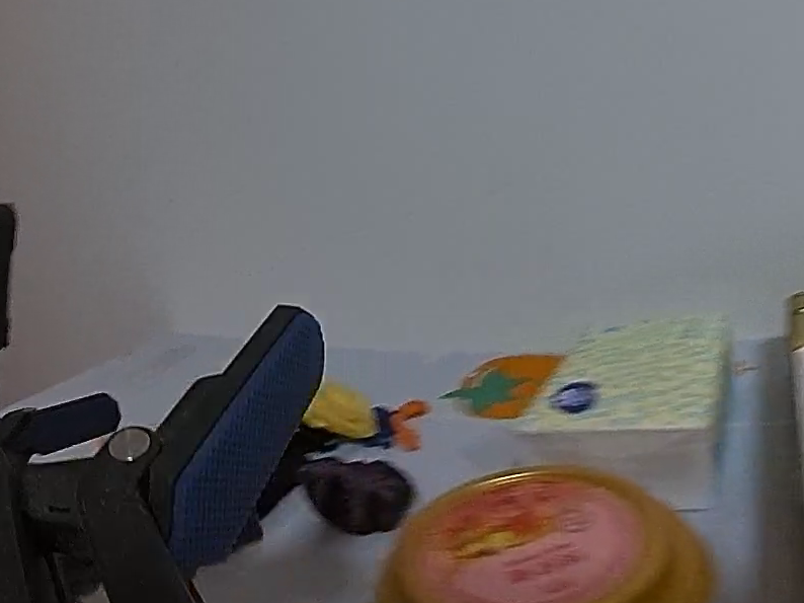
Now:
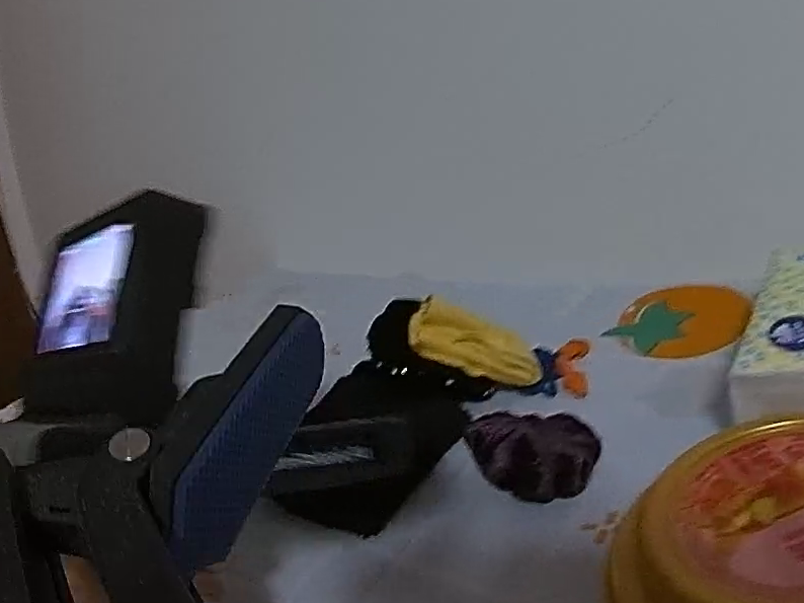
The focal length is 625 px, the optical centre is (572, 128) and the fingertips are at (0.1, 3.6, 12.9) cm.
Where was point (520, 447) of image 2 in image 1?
[333, 485]
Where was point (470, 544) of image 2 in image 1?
[293, 571]
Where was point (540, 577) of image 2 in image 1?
[344, 596]
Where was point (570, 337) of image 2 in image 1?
[410, 398]
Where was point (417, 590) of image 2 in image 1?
out of view
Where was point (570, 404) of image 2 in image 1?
[392, 454]
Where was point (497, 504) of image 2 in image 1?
[322, 536]
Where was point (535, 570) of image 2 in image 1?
[341, 590]
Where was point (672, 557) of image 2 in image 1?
[414, 575]
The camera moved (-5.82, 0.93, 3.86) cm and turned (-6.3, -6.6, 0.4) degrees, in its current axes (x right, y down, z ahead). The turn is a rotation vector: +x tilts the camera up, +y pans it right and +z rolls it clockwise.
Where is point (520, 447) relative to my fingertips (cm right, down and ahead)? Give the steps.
Match in image 1: (333, 485)
Lens distortion: too large to triangulate
Estimated depth: about 24.2 cm
Right of the camera: about -2.2 cm
Down from the camera: about 13.6 cm
Offset = (right, down, depth) - fingertips = (-2.2, 13.6, 24.2) - (0.1, 3.6, 12.9) = (-2.3, 10.0, 11.3) cm
If I closed now, would that point be between the fingertips? no
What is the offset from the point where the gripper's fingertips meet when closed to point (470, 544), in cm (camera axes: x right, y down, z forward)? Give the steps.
Match in image 1: (293, 571)
Lens distortion: too large to triangulate
Estimated depth: about 21.0 cm
Right of the camera: about -4.1 cm
Down from the camera: about 16.8 cm
Offset = (right, down, depth) - fingertips = (-4.1, 16.8, 21.0) - (0.1, 3.6, 12.9) = (-4.2, 13.2, 8.1) cm
If I closed now, would that point be between the fingertips? no
